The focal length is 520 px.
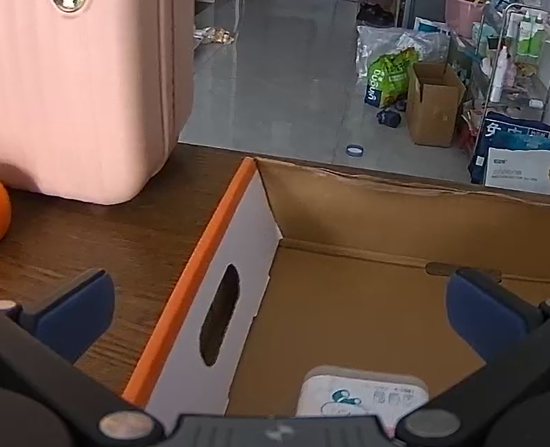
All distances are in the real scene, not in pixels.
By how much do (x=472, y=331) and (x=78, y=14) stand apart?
0.291 metres

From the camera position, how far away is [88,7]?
29.2 centimetres

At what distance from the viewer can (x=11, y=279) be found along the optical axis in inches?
13.01

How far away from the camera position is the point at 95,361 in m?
0.287

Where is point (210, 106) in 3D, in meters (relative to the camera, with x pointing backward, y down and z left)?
(-2.358, -0.536, 0.298)

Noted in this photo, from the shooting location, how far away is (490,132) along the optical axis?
5.747ft

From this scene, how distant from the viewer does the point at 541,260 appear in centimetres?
34.7

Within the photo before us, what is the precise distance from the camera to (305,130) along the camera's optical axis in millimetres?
2217

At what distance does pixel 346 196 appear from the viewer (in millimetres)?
349

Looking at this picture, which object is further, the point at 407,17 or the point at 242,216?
the point at 407,17

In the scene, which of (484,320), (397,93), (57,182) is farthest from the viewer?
(397,93)

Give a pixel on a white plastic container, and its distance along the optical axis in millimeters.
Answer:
[365, 391], 234 millimeters

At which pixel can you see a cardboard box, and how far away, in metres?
[481, 217], 0.337 metres

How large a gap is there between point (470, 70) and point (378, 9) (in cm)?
196.3

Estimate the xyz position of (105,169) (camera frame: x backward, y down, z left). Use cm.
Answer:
(-36.7, -3.7, 12.4)

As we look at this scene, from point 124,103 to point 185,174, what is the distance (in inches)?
4.92

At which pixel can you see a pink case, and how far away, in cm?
(26,49), 31.5 cm

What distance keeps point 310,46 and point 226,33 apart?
54.4cm

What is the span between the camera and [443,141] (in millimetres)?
2093

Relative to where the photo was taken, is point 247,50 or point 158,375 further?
point 247,50
